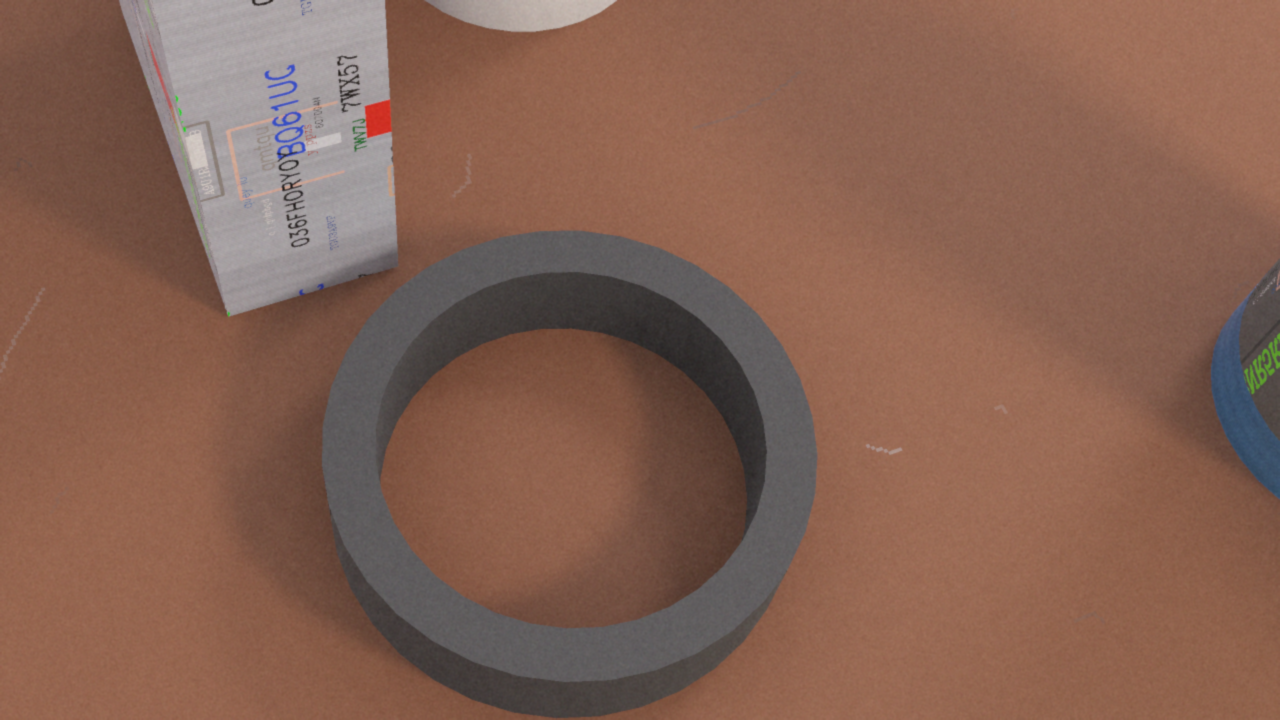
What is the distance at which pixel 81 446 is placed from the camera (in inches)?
12.97

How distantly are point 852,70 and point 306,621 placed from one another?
186mm

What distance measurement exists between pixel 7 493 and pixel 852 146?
20.2 centimetres

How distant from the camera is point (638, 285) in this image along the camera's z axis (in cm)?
33.3

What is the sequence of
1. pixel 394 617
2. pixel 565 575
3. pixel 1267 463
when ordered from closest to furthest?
pixel 394 617 → pixel 565 575 → pixel 1267 463

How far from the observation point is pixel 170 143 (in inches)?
13.89

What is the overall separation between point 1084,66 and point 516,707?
0.215 meters

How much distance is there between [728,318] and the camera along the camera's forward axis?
331mm

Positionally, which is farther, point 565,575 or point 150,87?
point 150,87

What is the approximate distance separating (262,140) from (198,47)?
0.101 feet

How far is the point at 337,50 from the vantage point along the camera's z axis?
28.5 centimetres

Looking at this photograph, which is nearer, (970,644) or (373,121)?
(373,121)

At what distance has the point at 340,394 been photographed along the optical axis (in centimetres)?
31.4

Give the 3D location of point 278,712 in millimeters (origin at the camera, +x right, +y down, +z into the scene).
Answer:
(-69, 67, 309)

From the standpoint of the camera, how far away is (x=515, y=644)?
29.5 cm

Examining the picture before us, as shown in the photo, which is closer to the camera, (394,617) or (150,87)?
(394,617)

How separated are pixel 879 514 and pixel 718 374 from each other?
0.045 metres

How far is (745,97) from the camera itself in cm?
38.8

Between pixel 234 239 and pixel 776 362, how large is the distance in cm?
11.1

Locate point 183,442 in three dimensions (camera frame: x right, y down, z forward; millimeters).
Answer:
(-93, 17, 332)

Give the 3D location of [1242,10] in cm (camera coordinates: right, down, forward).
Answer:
(15.5, -9.0, 41.8)

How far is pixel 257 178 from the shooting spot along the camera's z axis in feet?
1.009

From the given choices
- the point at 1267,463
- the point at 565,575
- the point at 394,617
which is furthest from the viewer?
the point at 1267,463
